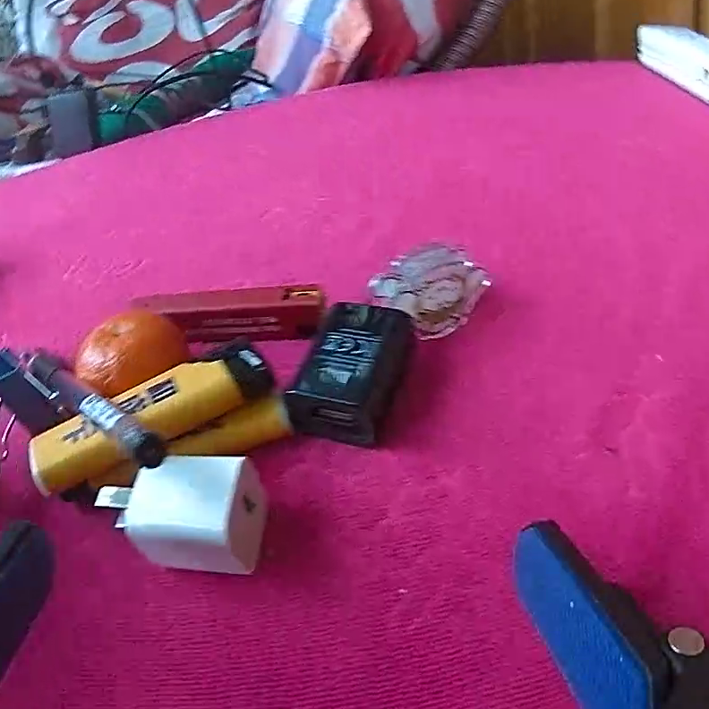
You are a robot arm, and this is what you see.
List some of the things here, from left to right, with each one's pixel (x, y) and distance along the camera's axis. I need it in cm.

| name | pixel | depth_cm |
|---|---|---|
| black pen | [143, 447] | 12.1 |
| yellow marker | [173, 404] | 16.1 |
| white power adapter | [209, 514] | 12.9 |
| yellow marker | [248, 427] | 16.7 |
| red box | [285, 311] | 19.9 |
| black power adapter | [350, 378] | 16.1 |
| clear plastic object | [438, 286] | 18.4 |

